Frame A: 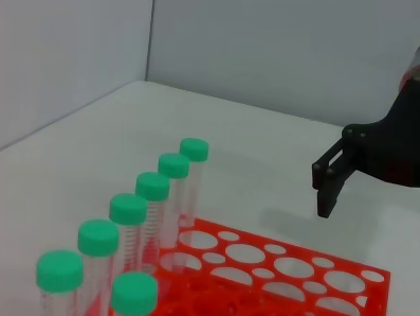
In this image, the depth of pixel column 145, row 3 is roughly 0.92 m.
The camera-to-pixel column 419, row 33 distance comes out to 0.85 m.
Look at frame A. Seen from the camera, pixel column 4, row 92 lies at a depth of 0.66 m.
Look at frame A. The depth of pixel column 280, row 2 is 0.89 m.
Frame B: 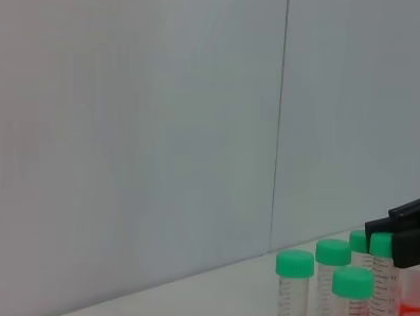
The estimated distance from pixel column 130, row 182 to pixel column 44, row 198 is 0.08 m.
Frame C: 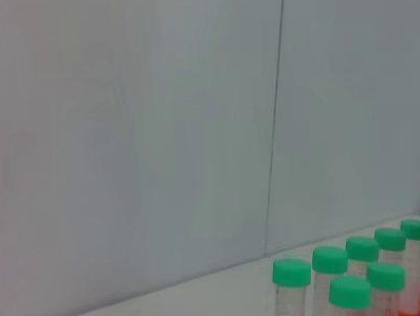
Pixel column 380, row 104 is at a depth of 0.84 m.
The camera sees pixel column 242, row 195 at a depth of 0.68 m.
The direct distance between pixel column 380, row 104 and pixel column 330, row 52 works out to 0.14 m.
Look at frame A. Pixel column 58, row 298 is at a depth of 0.30 m.
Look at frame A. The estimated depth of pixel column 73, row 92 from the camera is 0.79 m.
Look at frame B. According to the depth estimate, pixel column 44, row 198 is 0.52 m from the camera.
